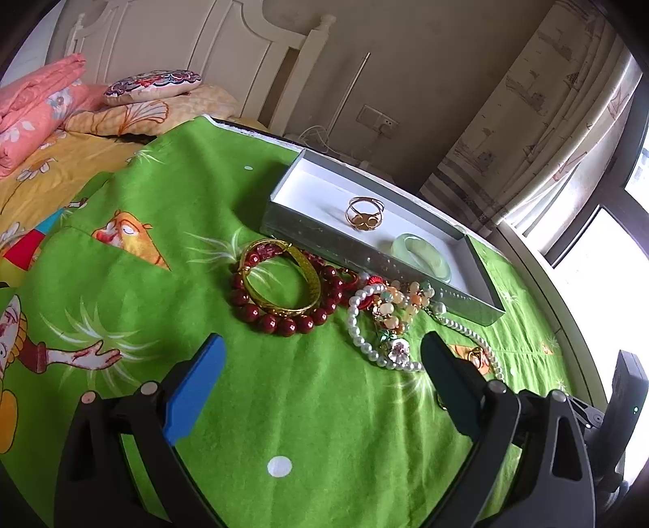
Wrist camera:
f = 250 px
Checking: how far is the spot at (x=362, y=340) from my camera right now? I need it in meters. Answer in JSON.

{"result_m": 0.163}

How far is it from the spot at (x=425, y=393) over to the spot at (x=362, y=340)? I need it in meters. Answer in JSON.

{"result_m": 0.065}

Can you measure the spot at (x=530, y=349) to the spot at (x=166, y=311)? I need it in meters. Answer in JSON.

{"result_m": 0.454}

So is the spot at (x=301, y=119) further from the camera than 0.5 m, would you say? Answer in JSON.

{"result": true}

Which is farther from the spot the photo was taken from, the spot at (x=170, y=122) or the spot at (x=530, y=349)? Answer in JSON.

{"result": "spot at (x=170, y=122)"}

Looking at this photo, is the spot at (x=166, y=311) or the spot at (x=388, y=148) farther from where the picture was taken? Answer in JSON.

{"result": "spot at (x=388, y=148)"}

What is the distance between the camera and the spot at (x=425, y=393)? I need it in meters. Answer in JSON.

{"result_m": 0.156}

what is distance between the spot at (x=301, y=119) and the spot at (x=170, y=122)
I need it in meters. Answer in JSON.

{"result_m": 0.571}

